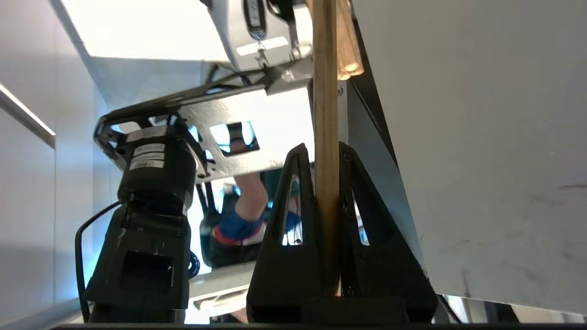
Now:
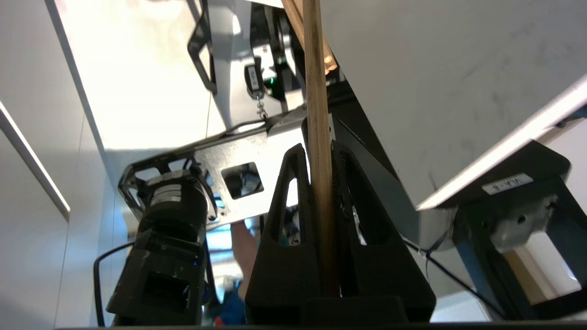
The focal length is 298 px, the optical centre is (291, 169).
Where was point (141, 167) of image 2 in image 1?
[117, 121]
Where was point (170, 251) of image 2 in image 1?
[149, 227]
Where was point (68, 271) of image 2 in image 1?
[59, 195]
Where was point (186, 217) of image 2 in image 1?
[169, 185]
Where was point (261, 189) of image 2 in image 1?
[257, 147]
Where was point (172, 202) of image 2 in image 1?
[153, 169]
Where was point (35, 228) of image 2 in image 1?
[11, 161]
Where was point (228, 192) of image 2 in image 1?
[219, 150]
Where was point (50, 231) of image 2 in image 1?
[30, 160]
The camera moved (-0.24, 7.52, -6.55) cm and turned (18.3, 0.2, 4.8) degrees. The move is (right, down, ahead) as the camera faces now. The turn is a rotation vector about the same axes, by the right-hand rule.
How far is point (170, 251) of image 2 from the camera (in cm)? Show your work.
In image 1: (149, 227)
Lens distortion: small
With the camera's turn undone = (149, 227) rotated by (-18.3, -0.2, -4.8) degrees = (139, 351)
Disparity in y = 351 - 251 = 100 px
Pixels from centre = 351 - 169 = 182 px
Depth = (focal length * move down - pixels from centre * move ahead) / disparity = (298 * 7.52 - 182 * (-6.55)) / 100 = (2240.96 - (-1192.1)) / 100 = 3433.06 / 100 = 34.3 cm
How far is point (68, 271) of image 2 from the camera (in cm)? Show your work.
In image 1: (59, 195)
Lens distortion: small
With the camera's turn undone = (59, 195) rotated by (-18.3, -0.2, -4.8) degrees = (42, 320)
Disparity in y = 320 - 271 = 49 px
Pixels from centre = 320 - 169 = 151 px
Depth = (focal length * move down - pixels from centre * move ahead) / disparity = (298 * 7.52 - 151 * (-6.55)) / 49 = (2240.96 - (-989.05)) / 49 = 3230.01 / 49 = 65.9 cm
